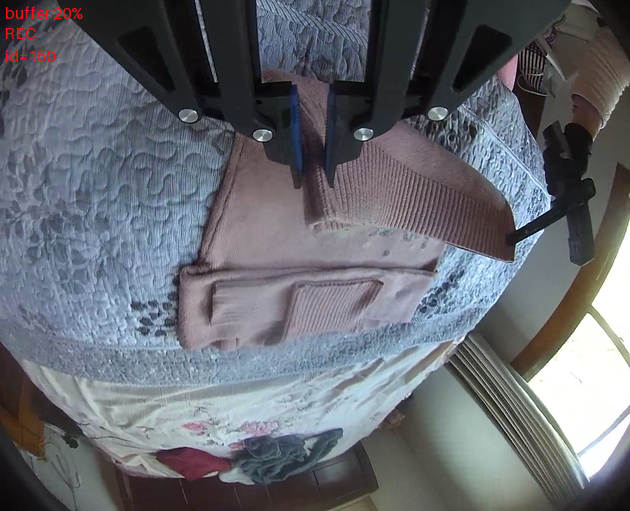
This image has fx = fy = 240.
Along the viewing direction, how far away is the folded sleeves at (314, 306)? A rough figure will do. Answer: ~398mm
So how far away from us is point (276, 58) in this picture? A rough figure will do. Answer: ~188mm
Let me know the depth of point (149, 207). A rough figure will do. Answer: ~206mm
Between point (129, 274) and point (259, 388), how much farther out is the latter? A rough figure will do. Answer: ~276mm
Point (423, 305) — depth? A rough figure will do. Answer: ~582mm
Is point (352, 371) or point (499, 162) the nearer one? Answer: point (499, 162)
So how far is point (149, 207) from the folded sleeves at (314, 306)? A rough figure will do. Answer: ~294mm
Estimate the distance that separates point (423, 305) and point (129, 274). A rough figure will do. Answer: ~637mm
